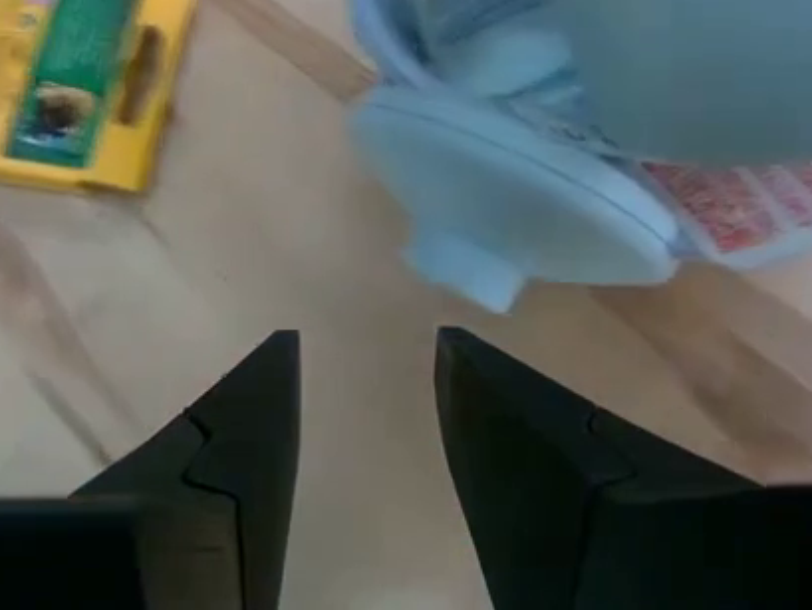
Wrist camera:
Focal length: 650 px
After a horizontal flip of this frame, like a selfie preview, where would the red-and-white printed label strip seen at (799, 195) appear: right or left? left
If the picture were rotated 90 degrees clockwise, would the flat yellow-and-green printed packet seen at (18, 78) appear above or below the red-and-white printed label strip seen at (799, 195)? above
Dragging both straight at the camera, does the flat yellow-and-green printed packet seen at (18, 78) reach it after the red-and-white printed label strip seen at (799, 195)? yes
